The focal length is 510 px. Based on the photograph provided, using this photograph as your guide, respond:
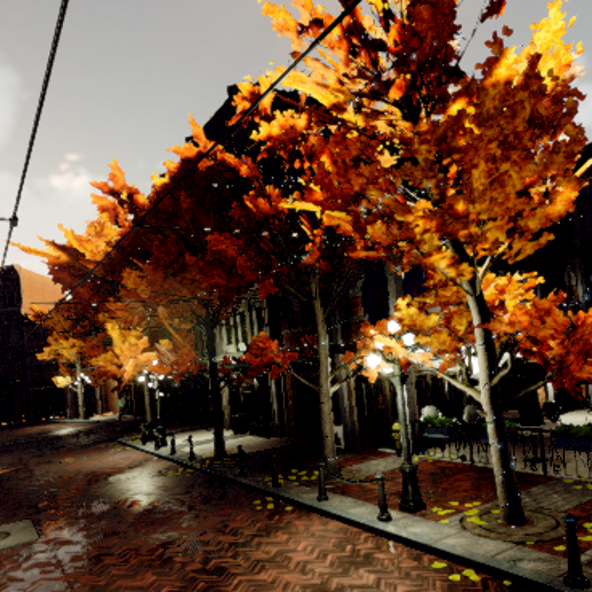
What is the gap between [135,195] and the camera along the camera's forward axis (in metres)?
17.1

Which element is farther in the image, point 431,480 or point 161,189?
point 161,189

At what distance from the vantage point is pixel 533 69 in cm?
688

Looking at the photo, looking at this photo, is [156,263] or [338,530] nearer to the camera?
[338,530]

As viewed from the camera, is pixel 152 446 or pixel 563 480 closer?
pixel 563 480

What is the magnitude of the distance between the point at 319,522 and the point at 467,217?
642 centimetres

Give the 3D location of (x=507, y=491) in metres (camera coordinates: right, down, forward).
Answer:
(3.52, 3.28, 8.25)

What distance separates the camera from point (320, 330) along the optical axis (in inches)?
529

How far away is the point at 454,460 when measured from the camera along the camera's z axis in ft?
43.9

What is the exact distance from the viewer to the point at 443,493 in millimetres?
10594

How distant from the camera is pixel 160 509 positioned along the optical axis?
12.0m

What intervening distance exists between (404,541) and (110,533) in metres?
6.27

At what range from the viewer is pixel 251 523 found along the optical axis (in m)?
10.2

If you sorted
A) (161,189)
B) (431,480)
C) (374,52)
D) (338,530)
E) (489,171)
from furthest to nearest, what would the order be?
1. (161,189)
2. (431,480)
3. (338,530)
4. (374,52)
5. (489,171)

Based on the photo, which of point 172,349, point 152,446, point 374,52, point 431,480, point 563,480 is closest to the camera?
point 374,52

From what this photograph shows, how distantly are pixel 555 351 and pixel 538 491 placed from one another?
14.5ft

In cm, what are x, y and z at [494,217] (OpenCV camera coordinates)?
(301, -114, 794)

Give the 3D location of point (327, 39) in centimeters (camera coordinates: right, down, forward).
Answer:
(52, -418, 901)

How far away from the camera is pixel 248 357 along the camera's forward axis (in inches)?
546

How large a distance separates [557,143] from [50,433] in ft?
113

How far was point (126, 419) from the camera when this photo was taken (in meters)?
37.1

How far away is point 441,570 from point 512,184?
5.56m

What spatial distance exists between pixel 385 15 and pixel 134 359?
18881 millimetres
